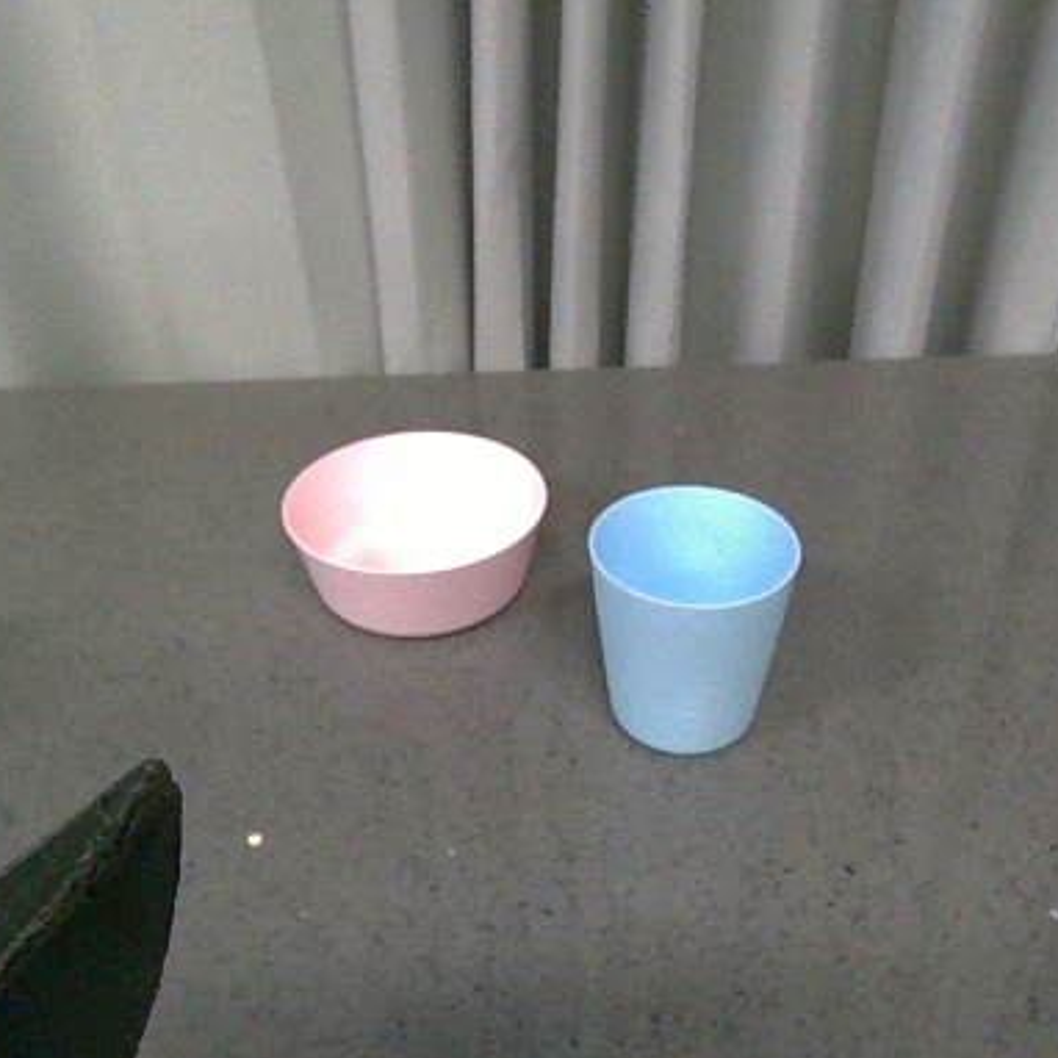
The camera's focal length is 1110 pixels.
width check, the cup seen at 696,566 vs 10cm: is it wider
Answer:
no
How long is the cup seen at 696,566, as best you can tell (centimetres)?
Answer:
Looks like 10.3cm.
I want to know how far the round pink bowl seen at 414,524 is from the camera. (Unit: centimetres)
Answer:
It's roughly 56.1cm from the lens.
Estimate depth: the cup seen at 696,566. (Unit: centimetres)
Answer:
Close to 44.8cm.
